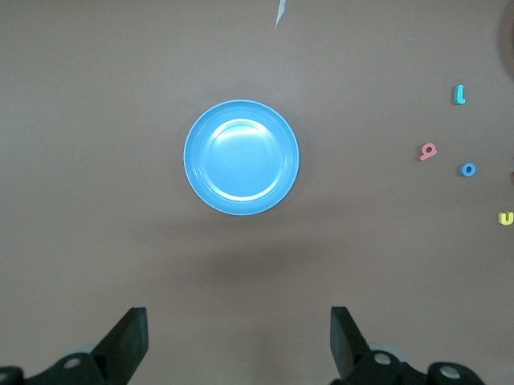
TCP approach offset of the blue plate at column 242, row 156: 39 cm
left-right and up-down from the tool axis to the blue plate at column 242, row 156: 2 cm left; 10 cm up
